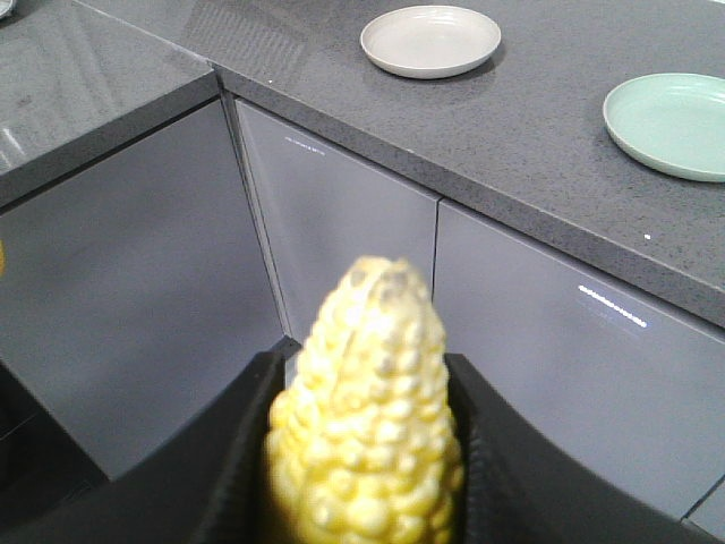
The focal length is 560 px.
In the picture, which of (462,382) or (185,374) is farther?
(185,374)

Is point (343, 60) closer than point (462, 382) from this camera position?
No

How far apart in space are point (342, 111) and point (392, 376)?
0.673 meters

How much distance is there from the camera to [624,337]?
0.606 m

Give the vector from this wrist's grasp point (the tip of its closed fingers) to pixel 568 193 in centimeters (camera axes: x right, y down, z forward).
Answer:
(21.2, -9.3, 46.4)

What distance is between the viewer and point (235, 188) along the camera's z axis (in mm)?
989

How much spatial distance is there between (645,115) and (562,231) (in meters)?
0.209

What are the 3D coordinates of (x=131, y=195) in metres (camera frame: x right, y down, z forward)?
(-0.344, -0.087, 0.838)

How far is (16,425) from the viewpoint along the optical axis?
1241 millimetres

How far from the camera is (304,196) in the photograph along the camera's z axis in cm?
90.9

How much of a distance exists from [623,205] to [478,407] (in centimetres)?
53.8

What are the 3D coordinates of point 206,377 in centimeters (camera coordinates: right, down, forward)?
(-33.0, 26.2, 118.9)

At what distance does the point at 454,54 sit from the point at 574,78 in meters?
0.165

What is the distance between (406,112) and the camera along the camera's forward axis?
2.331ft

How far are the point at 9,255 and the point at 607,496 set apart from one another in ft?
2.708

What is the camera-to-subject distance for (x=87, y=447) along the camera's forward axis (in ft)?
3.357

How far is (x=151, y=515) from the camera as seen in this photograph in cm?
6.2

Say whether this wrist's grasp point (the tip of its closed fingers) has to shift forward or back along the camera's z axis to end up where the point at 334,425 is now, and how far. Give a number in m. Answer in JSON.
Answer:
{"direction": "back", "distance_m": 0.037}

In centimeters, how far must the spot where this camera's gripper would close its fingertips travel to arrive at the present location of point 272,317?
116.5

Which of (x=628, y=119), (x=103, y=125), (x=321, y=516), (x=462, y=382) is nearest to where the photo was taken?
(x=321, y=516)

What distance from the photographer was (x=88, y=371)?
36.89 inches

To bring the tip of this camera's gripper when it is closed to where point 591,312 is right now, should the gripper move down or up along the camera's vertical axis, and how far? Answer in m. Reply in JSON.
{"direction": "down", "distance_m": 0.034}

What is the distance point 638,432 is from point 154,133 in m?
0.757

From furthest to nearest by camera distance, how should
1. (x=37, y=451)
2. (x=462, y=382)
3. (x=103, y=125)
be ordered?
(x=37, y=451), (x=103, y=125), (x=462, y=382)

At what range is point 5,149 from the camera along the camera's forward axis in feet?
2.359

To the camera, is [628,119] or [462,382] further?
[628,119]

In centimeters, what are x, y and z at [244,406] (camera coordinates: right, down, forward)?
(-1.9, 2.5, 9.2)
